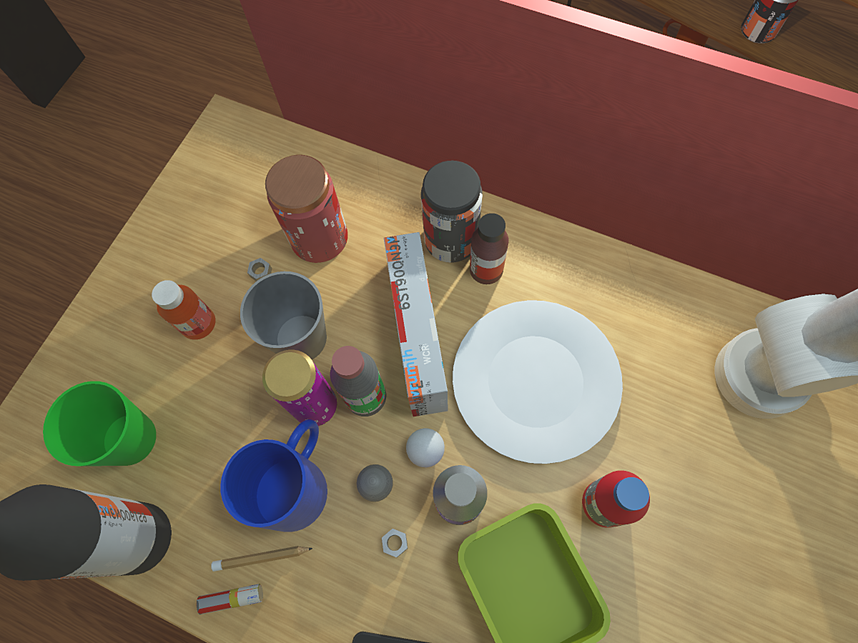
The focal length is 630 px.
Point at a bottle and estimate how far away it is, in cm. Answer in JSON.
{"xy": [460, 494], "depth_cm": 59.3}
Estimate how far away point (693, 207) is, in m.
0.884
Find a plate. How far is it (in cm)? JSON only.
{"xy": [537, 381], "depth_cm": 74.0}
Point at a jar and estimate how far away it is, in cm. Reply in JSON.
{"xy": [307, 208], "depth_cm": 68.8}
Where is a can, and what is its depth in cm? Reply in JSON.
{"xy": [299, 386], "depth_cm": 61.2}
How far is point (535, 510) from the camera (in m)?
0.653
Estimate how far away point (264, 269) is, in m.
0.792
